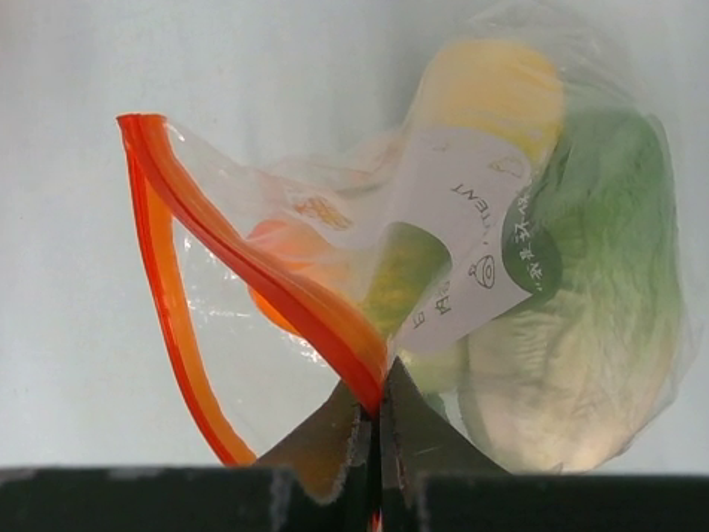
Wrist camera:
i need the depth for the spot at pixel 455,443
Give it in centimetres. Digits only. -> 8.5
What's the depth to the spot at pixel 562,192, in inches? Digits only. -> 12.2
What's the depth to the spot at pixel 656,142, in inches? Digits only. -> 12.6
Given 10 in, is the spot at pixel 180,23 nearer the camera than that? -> No.
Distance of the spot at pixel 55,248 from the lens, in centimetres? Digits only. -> 50.1
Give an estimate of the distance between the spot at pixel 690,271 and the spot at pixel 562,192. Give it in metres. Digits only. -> 0.099
